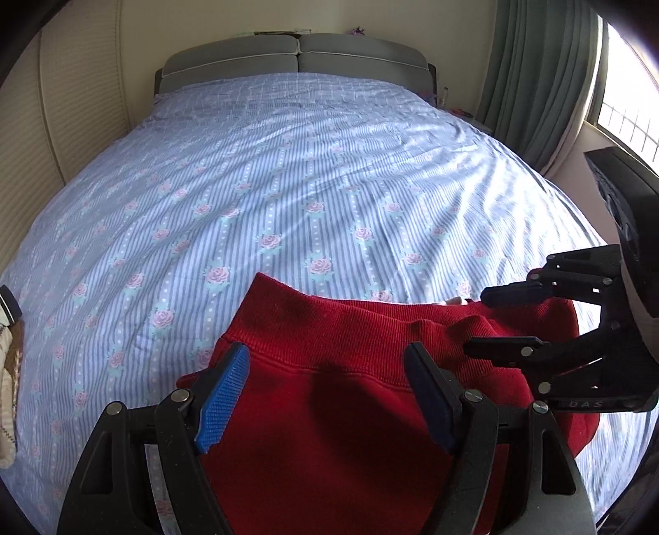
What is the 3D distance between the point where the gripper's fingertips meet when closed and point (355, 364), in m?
0.025

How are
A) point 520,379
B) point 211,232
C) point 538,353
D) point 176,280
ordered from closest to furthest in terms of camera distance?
point 538,353, point 520,379, point 176,280, point 211,232

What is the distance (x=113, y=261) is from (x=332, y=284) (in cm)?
28.0

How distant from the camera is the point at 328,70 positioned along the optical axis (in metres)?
1.118

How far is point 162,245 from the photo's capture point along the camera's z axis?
0.844 feet

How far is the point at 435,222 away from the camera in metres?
0.316

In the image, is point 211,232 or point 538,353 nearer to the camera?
point 538,353

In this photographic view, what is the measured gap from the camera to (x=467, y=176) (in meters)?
0.436

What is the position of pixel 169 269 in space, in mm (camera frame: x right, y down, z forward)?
(-164, -11, 230)

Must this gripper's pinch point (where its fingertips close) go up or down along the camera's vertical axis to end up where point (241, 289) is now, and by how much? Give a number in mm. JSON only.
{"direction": "up", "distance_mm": 25}

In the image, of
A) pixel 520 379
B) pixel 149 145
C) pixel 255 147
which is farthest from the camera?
pixel 149 145

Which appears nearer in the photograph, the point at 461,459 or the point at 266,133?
the point at 461,459

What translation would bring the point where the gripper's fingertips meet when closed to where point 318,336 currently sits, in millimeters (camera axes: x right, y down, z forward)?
(-4, 0, 20)

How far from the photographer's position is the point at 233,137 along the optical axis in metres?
0.485

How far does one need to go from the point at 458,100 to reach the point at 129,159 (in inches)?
91.70

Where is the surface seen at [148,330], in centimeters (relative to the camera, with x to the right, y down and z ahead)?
(-16.7, 4.7, 19.2)

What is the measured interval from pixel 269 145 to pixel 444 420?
518mm

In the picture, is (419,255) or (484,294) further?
(419,255)

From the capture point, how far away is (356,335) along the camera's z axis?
15.2 cm

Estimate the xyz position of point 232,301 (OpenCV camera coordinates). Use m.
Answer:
(-0.086, 0.020, 0.222)

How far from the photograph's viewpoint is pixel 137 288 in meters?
0.216

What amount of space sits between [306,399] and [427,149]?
0.604 m

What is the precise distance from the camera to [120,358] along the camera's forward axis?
0.561ft

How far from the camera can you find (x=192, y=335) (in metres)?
0.197

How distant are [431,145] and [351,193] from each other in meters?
0.402

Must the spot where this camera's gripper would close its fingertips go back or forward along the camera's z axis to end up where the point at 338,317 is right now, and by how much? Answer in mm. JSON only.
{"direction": "forward", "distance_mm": 25}

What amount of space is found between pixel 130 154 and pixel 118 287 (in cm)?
55.4
